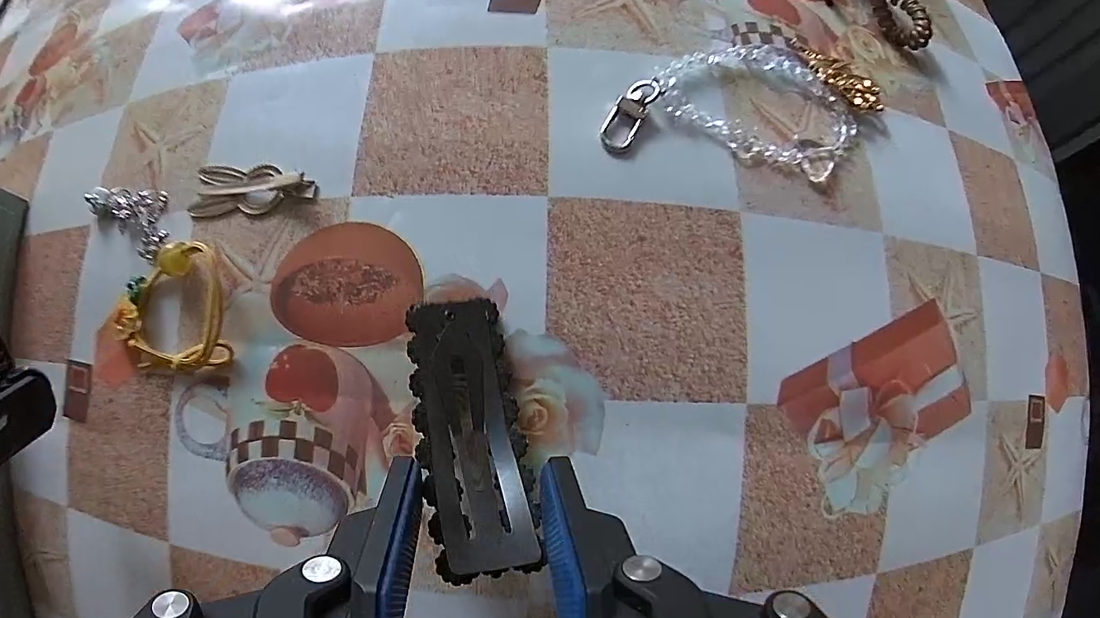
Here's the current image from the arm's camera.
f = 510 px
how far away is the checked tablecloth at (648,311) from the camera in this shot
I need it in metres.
It's about 0.151 m away.
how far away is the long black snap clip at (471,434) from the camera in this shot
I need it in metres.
It's about 0.122 m away.
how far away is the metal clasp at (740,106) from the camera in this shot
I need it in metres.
It's about 0.156 m away.
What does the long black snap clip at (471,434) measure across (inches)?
roughly 1.0 in
